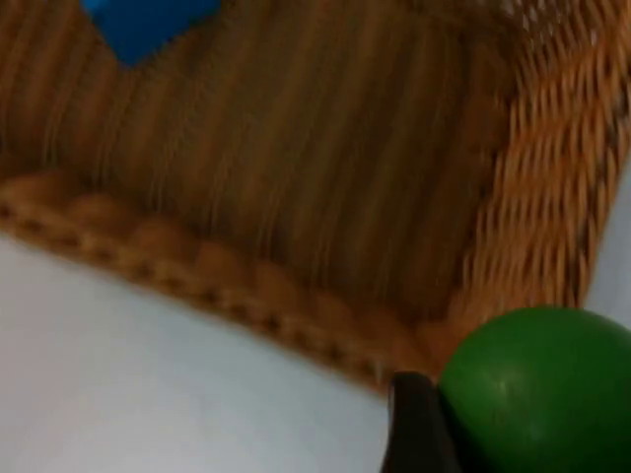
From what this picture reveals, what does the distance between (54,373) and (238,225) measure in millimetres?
104

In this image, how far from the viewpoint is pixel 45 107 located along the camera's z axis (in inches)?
10.38

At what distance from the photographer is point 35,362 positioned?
0.875ft

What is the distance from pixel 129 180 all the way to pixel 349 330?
119 mm

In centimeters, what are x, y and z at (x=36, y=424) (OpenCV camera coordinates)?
(-12.1, 7.4, 26.4)

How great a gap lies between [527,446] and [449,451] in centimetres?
2.1

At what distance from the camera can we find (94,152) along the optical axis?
0.26 metres

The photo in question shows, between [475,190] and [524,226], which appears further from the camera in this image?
[475,190]

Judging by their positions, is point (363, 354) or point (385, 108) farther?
point (385, 108)

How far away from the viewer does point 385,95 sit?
275 millimetres

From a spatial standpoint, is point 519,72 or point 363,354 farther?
point 519,72

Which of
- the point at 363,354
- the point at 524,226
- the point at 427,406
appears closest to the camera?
the point at 427,406

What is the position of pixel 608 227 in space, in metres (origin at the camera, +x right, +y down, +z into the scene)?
(0.141, -0.013, 0.291)

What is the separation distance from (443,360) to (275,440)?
0.09 metres

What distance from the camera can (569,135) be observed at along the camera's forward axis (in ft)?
0.78

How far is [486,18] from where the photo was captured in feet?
0.93

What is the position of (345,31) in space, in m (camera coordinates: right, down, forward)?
(0.014, -0.102, 0.277)

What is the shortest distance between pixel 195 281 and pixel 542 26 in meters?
0.19

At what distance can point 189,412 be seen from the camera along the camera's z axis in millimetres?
269

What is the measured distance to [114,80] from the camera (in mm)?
266

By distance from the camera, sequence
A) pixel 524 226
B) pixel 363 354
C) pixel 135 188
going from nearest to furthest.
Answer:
1. pixel 363 354
2. pixel 524 226
3. pixel 135 188

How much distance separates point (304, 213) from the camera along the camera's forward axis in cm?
27.0

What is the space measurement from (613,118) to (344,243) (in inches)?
4.61
